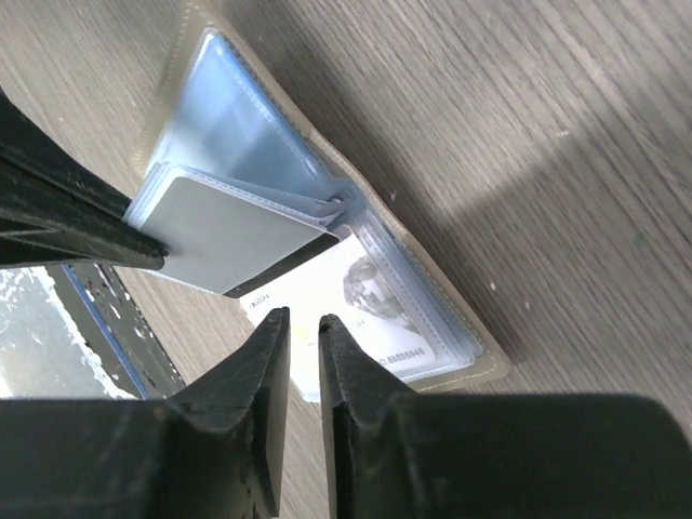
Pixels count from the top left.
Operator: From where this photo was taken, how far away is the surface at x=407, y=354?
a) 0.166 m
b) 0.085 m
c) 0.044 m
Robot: a
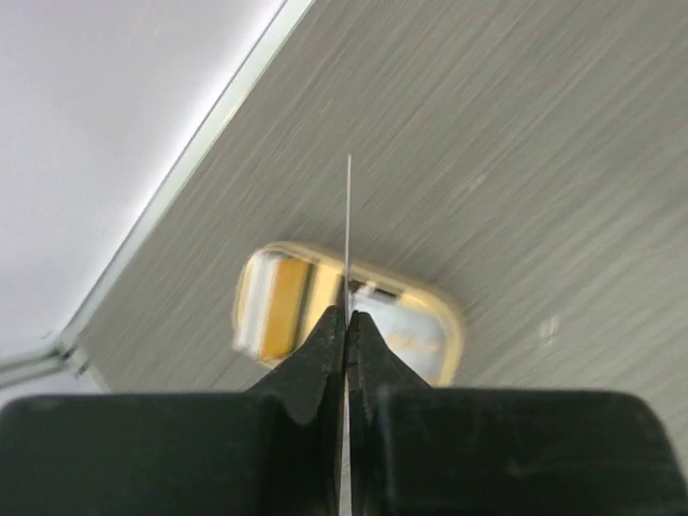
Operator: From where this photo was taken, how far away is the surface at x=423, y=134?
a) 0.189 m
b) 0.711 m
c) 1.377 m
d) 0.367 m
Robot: d
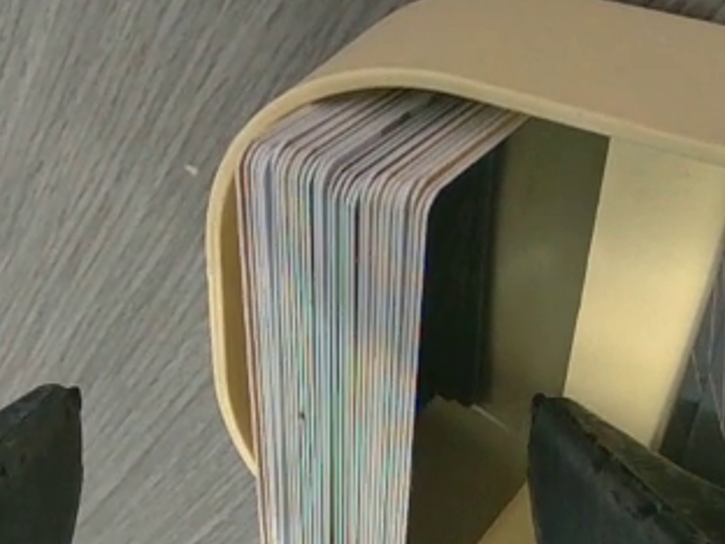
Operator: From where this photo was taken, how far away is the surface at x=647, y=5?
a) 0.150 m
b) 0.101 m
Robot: a
